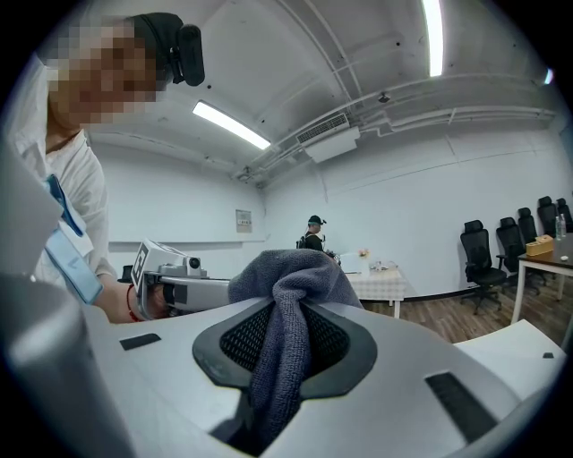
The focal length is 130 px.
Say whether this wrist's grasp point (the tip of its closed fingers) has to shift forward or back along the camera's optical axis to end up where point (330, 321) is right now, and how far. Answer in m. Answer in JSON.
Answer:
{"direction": "back", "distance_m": 0.037}

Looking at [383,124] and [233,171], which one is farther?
[233,171]

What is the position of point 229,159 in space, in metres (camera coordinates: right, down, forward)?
(-1.210, -1.529, 2.547)

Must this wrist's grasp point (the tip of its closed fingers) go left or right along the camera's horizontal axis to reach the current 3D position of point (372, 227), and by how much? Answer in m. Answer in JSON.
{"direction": "right", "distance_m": 1.504}

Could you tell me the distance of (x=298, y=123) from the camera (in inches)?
85.55

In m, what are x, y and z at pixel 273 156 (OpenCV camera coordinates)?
(-0.294, -1.673, 2.754)

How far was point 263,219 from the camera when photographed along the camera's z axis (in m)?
3.682

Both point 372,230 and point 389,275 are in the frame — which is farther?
point 372,230

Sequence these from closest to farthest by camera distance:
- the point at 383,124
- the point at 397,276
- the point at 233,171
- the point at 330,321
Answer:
the point at 330,321, the point at 397,276, the point at 383,124, the point at 233,171

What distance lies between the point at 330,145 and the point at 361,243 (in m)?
1.822

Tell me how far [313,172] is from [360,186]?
1.080 meters

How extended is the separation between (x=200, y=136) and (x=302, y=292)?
3.041m

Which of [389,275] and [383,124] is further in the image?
[383,124]

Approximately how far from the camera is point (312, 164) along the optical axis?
2884 mm

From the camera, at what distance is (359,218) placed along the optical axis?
227.7cm

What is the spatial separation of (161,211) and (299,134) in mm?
2693

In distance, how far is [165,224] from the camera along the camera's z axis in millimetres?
1864

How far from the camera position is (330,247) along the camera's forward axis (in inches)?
101.36

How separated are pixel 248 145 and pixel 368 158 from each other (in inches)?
93.72

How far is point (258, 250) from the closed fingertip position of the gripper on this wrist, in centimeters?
341.1

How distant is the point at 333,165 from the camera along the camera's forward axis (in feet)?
8.484

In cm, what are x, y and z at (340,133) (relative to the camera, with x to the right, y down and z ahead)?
(86.4, -157.7, 181.3)

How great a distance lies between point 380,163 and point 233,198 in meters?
3.179

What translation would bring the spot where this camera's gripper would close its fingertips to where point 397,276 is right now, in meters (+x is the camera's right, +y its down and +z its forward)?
(1.128, 0.403, 0.998)

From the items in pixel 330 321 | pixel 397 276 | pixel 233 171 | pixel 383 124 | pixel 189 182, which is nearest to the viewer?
pixel 330 321

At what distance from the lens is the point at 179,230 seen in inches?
80.89

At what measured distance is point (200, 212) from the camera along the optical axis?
7.907 ft
